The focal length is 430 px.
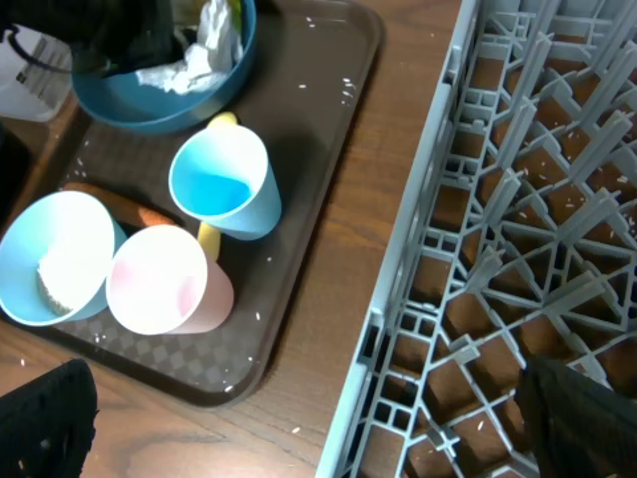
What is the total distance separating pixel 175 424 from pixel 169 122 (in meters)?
0.262

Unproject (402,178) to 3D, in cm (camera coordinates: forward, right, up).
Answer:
(37.7, 7.3, 5.2)

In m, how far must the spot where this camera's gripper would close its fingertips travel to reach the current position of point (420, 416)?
0.245

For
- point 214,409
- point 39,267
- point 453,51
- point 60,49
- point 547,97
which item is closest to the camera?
point 453,51

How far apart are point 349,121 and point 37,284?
0.329 meters

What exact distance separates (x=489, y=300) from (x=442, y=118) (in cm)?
13.9

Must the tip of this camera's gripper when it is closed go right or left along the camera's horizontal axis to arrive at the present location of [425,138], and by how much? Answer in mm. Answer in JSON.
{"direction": "right", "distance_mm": 72}

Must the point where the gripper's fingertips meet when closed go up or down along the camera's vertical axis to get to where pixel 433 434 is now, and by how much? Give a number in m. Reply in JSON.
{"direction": "down", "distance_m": 0.093}

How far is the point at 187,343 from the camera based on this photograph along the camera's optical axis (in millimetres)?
361

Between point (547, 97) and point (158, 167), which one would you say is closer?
point (547, 97)

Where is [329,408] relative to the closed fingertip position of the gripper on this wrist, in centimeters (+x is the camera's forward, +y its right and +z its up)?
(23.2, 1.3, -9.4)

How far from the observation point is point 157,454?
1.109 feet

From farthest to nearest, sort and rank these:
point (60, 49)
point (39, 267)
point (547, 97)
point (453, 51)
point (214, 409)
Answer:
point (60, 49)
point (39, 267)
point (547, 97)
point (214, 409)
point (453, 51)

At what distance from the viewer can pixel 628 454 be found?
63mm

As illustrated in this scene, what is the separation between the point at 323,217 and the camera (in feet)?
1.244

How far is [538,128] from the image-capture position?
352 mm

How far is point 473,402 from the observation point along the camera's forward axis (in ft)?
1.014

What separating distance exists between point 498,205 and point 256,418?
23.9 cm

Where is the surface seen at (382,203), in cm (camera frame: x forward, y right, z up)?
(37.3, 5.5, 3.0)

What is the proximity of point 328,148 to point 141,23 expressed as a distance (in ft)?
0.639

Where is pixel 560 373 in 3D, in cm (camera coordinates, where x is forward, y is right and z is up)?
(8.2, 4.5, -2.5)

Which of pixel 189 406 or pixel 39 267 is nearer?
pixel 189 406

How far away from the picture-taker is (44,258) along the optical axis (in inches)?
15.66

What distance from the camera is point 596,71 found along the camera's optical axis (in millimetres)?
365

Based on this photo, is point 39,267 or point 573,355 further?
point 39,267

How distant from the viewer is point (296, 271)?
35.9cm

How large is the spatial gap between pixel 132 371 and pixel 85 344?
55 millimetres
